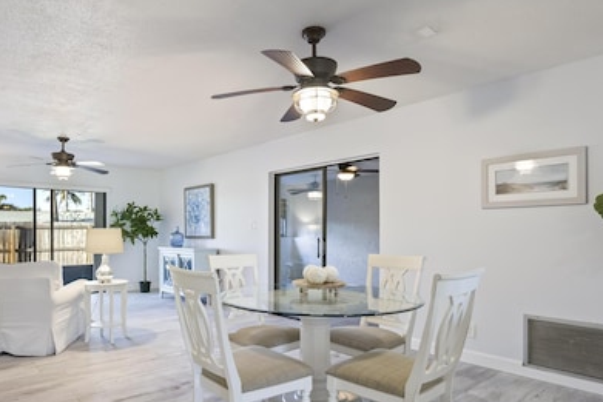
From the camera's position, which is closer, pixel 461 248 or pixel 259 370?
pixel 259 370

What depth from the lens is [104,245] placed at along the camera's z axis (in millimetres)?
4415

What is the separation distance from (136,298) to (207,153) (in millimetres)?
2802

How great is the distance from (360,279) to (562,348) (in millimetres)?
2696

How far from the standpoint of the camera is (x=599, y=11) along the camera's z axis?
270 centimetres

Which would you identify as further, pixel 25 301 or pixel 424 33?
pixel 25 301

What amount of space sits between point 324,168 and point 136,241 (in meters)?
4.56

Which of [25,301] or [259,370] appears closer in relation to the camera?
[259,370]

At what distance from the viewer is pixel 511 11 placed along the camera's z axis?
8.64 ft

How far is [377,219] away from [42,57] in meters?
3.95

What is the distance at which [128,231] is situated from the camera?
301 inches

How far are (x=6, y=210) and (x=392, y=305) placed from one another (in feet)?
22.3

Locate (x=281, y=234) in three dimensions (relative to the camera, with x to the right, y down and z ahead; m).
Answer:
(-0.31, 0.50, 5.96)

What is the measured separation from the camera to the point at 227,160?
263 inches

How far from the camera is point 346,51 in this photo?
120 inches

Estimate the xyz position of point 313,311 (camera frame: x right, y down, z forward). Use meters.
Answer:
(0.06, 0.58, 2.16)

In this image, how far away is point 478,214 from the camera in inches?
151

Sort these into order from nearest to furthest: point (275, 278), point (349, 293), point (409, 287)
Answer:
point (349, 293) → point (409, 287) → point (275, 278)

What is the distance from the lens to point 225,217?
6676 mm

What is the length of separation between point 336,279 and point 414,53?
1.67 meters

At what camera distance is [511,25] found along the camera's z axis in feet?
9.17

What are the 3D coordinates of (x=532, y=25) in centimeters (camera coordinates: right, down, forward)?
(138, -105, 281)

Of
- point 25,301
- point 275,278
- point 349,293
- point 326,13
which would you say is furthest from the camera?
point 275,278
